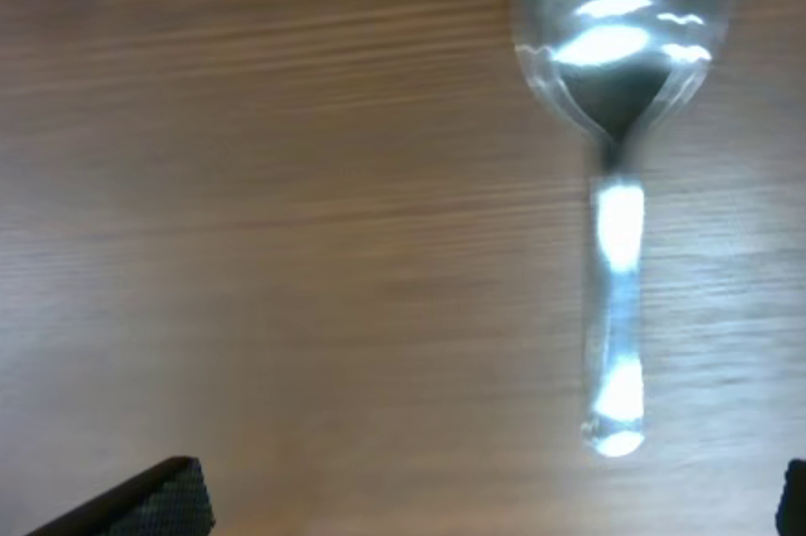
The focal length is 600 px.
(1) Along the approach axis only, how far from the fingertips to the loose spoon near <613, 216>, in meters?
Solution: 0.092 meters.
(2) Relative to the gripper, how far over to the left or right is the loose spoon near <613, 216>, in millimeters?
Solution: Right 36 millimeters.
